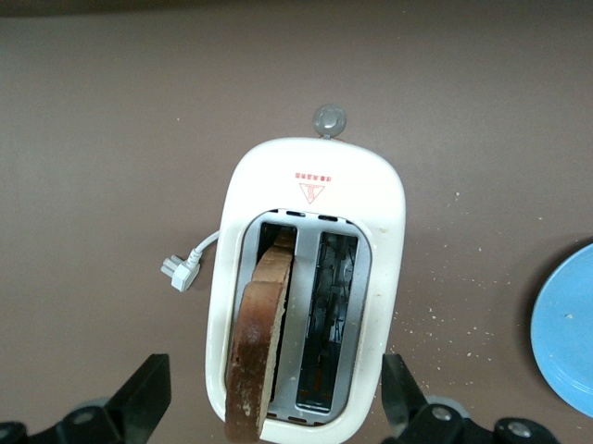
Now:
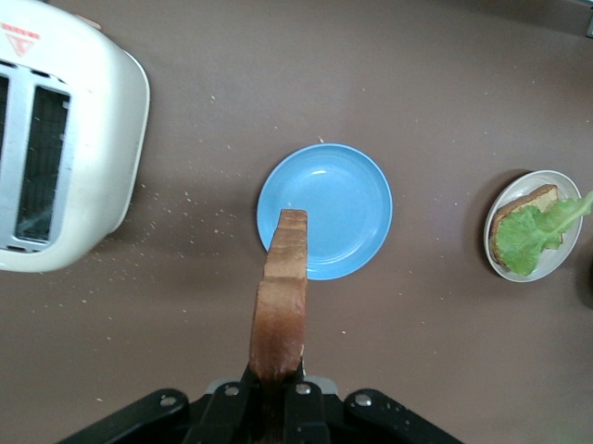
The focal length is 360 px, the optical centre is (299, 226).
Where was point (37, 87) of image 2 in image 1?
[322, 232]
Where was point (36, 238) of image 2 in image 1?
[316, 405]
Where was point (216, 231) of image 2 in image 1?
[469, 354]
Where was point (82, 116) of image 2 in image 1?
[371, 260]
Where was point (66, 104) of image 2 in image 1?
[347, 246]
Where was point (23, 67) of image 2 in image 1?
[311, 213]
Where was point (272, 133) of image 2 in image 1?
[536, 226]
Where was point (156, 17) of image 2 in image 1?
[389, 119]
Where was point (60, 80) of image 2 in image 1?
[348, 222]
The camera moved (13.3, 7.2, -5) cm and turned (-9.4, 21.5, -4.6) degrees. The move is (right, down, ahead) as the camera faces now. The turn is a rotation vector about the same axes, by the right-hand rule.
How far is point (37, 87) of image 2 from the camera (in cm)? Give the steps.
Same point in image 1: (322, 232)
Lens distortion: small
Without the rotation = (322, 232) rotated by (9.4, -21.5, 4.6) degrees = (184, 167)
Shift in x = 184 - 37 = 147 px
Pixels from centre = 184 - 299 = -115 px
Depth = (focal length * move right - pixels from centre * move ahead) / shift = (360 * 13.3 - (-115) * (-5)) / 147 = (4788 - 575) / 147 = 4213 / 147 = 28.7 cm
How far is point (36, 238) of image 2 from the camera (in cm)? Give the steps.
Same point in image 1: (316, 405)
Lens distortion: small
Without the rotation = (316, 405) rotated by (9.4, -21.5, 4.6) degrees = (167, 339)
Shift in x = 167 - 36 = 131 px
Pixels from centre = 167 - 299 = -132 px
Depth = (focal length * move right - pixels from centre * move ahead) / shift = (360 * 13.3 - (-132) * (-5)) / 131 = (4788 - 660) / 131 = 4128 / 131 = 31.5 cm
